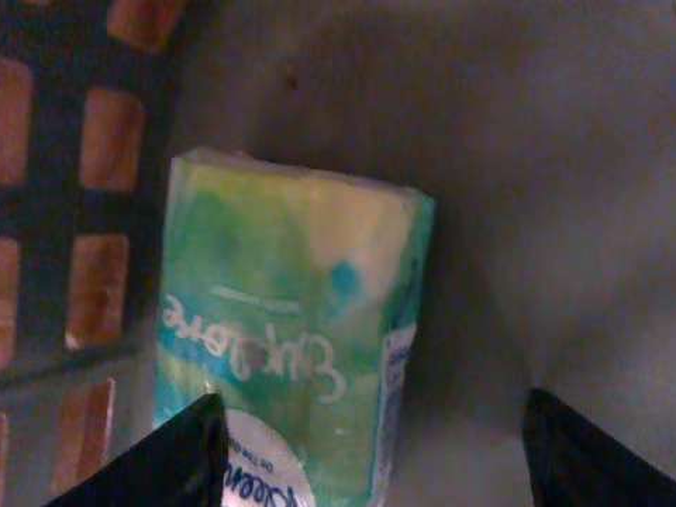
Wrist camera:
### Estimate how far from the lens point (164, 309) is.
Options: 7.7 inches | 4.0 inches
4.0 inches

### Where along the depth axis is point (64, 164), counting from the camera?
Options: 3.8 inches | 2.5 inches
3.8 inches

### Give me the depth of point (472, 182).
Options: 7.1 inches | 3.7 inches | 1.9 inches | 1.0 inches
3.7 inches

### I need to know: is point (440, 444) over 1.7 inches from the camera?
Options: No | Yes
Yes

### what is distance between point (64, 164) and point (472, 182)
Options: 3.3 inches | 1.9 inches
3.3 inches

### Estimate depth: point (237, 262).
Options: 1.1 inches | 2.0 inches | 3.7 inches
3.7 inches

